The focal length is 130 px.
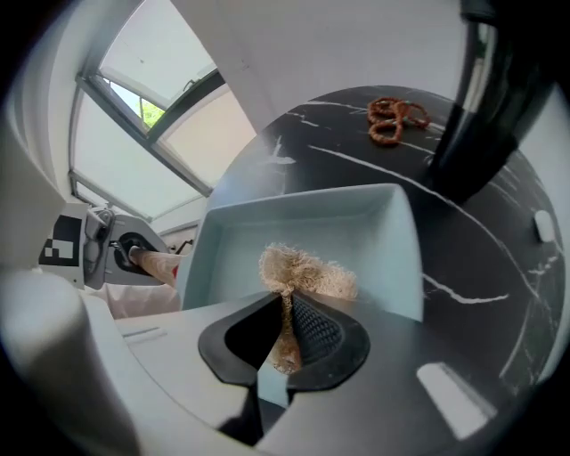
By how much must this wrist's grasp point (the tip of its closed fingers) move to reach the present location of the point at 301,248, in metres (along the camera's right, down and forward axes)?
(0.022, -0.031, 0.020)

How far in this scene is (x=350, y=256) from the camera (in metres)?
0.109

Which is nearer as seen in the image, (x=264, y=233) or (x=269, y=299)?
(x=269, y=299)

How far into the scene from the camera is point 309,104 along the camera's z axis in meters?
0.258

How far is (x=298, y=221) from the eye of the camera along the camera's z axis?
140mm

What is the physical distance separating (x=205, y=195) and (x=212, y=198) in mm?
1397

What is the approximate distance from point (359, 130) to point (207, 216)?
0.826ft

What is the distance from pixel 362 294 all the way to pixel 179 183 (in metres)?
1.752

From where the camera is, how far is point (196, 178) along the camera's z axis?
1.188 metres

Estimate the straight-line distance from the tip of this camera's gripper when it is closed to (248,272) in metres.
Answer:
0.043

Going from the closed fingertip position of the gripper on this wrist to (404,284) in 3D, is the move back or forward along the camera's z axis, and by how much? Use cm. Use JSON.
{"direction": "back", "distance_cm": 2.6}

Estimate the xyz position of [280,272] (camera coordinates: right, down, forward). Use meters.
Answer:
(-0.004, 0.041, 0.114)

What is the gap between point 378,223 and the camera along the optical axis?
10.9 centimetres

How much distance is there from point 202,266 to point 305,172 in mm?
171

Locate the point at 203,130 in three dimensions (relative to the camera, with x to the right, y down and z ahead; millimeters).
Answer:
(-605, -707, 778)

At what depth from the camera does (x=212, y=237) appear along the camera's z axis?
0.155 meters

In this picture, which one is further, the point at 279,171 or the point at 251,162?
the point at 251,162

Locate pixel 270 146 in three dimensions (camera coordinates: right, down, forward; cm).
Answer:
(-2.8, -14.5, 22.4)

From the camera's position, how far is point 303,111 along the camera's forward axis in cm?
24.8

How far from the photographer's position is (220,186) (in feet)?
0.744

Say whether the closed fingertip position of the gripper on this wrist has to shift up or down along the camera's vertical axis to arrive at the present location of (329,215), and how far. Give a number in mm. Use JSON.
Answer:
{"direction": "up", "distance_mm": 63}

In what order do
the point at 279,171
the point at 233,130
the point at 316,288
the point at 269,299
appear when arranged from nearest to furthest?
the point at 269,299
the point at 316,288
the point at 279,171
the point at 233,130

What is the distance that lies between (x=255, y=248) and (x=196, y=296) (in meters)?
0.087

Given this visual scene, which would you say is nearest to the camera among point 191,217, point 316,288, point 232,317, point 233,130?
point 232,317

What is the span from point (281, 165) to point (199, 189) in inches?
55.95

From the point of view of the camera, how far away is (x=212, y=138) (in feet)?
2.804

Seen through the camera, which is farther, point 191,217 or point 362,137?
point 191,217
